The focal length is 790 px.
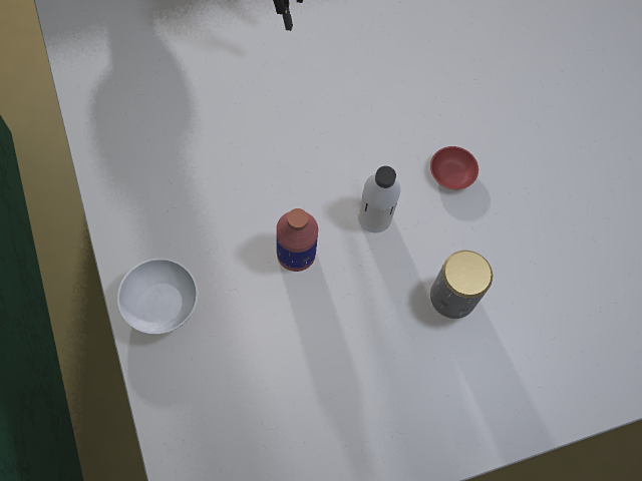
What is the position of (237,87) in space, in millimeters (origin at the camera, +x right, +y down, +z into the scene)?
(-145, -266, 1371)

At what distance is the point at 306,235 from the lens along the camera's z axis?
1.150 metres

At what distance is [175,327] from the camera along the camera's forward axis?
115.9cm

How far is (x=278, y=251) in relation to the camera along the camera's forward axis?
1.210 m

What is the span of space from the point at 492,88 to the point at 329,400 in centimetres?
62.4

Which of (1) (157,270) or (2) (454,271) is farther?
(1) (157,270)

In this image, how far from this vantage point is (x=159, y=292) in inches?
47.97

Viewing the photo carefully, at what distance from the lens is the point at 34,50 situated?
2.441 metres

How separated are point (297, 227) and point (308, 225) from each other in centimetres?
2.7

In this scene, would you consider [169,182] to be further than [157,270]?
Yes

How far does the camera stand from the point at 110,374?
81.45 inches

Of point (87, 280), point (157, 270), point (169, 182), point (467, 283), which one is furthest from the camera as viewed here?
point (87, 280)

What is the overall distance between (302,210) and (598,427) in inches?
21.44

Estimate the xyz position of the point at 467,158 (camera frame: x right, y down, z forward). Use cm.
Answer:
(24.6, -13.7, 132.0)

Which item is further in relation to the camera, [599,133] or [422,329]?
[599,133]

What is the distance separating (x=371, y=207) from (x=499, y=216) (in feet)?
0.781

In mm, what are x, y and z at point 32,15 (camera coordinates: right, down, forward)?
(-910, -710, 2491)

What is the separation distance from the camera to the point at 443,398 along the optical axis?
1.179 meters

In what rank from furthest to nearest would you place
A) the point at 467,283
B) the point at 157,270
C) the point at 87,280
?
the point at 87,280
the point at 157,270
the point at 467,283

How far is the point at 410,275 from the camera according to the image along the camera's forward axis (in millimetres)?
1252

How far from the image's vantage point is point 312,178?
4.296 feet

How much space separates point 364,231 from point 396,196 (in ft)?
0.381

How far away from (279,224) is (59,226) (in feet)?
4.114
